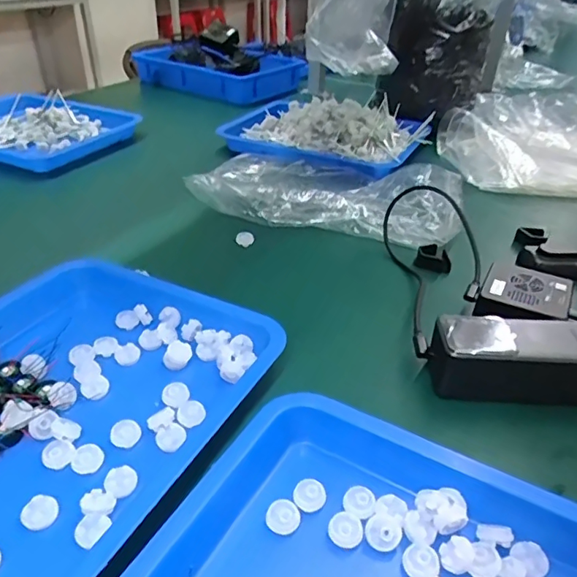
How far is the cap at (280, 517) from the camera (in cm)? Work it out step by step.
Edges: (282, 498), (282, 536)
Physical size ≈ 2.3 cm
Size in pixels = 536 - 498 = 38 px
Focal length ≈ 520 px
Depth = focal length * physical size / size in pixels = 520 * 2.3 / 38 = 31.5 cm
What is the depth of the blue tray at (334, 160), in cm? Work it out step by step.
Edges: (228, 122), (414, 153)
Physical size ≈ 32.9 cm
Size in pixels = sqrt((414 - 228)^2 + (153 - 122)^2) = 189 px
Depth = focal length * physical size / size in pixels = 520 * 32.9 / 189 = 90.5 cm
